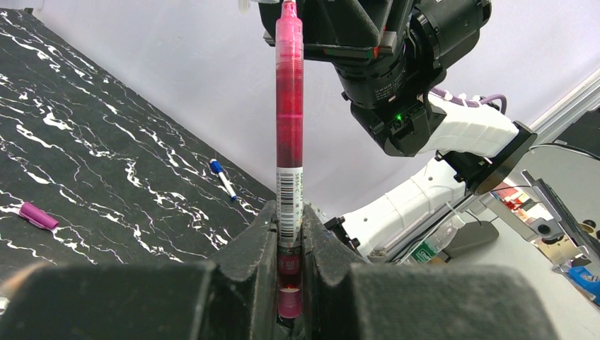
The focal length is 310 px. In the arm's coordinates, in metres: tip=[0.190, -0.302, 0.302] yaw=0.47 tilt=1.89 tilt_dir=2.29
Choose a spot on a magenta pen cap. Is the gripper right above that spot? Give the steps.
Magenta pen cap: pixel (30, 212)
Where the gripper would land: below the image
Offset right in the image ≈ -0.172 m
Offset up in the image ≈ 0.163 m
Image right, in the arm's axes = (cos(yaw), sin(yaw)) = (cos(0.47), sin(0.47)) = (0.892, 0.453)
Image up, in the arm's axes = (-sin(yaw), cos(yaw)) = (-0.453, 0.892)
Move = offset right · image right + offset up · image up = -0.172 · (0.892, 0.453) + 0.163 · (-0.453, 0.892) = (-0.227, 0.067) m
New position = tip + move = (0.190, -0.302) + (-0.227, 0.067) = (-0.037, -0.235) m
Distance to move = √((-0.227)² + 0.067²) = 0.237 m
Lined up (within 0.02 m)? 0.237 ≥ 0.02, so no
